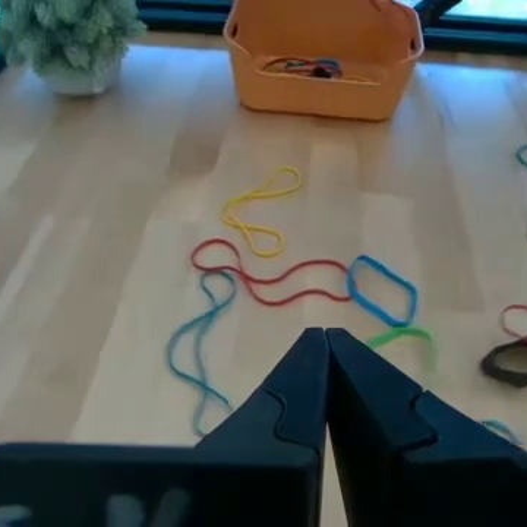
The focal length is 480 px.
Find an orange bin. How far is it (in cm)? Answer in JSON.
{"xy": [362, 34], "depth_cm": 56.8}
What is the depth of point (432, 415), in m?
0.07
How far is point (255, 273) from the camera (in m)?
0.38
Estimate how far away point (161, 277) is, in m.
0.38
